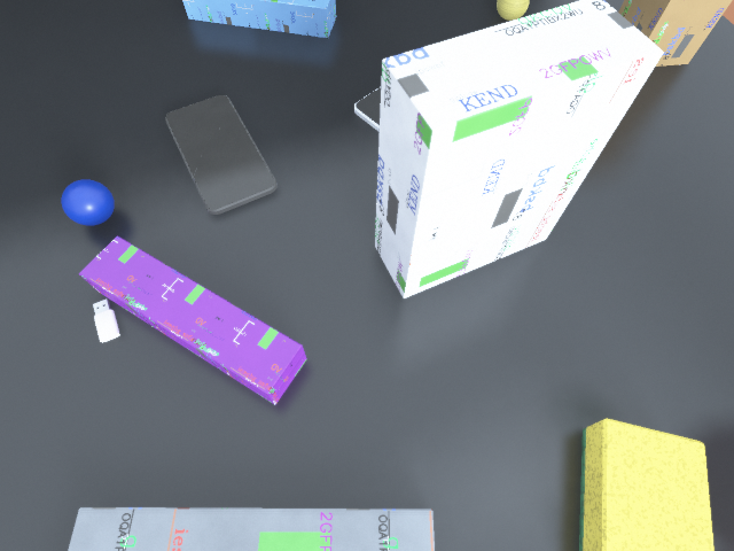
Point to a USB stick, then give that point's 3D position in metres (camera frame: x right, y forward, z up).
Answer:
[106, 321], at (-0.222, 0.399, -0.040)

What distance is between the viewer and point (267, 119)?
0.523 m

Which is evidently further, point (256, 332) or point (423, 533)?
point (256, 332)

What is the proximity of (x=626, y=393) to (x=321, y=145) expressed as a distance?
0.373 m

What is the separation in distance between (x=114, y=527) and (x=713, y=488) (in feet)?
1.405

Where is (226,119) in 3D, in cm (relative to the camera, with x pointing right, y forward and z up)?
(-15.4, 51.2, 17.0)

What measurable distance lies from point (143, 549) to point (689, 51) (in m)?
0.735

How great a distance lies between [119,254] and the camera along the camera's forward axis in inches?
15.65

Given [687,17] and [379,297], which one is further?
[687,17]

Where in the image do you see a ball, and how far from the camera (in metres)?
(87, 202), 0.422 metres

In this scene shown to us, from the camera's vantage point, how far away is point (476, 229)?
1.191ft

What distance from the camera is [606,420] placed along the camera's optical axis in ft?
1.092

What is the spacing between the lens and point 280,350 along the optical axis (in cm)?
35.8

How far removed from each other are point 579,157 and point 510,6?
0.351 m

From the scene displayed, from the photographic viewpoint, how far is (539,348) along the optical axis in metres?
0.398

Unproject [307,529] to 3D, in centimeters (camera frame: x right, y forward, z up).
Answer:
(-4.0, 31.4, -17.1)

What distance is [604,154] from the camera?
503mm

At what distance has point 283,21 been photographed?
583 millimetres

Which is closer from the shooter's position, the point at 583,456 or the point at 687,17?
the point at 583,456

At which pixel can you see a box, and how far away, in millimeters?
(196, 318), 370 millimeters
